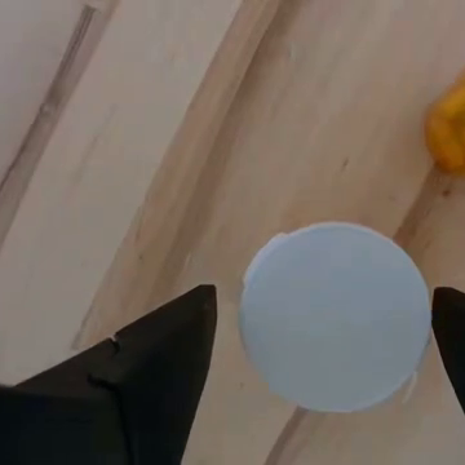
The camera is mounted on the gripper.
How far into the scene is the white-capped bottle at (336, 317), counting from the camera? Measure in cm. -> 10.2
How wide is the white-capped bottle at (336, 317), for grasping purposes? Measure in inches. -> 1.8
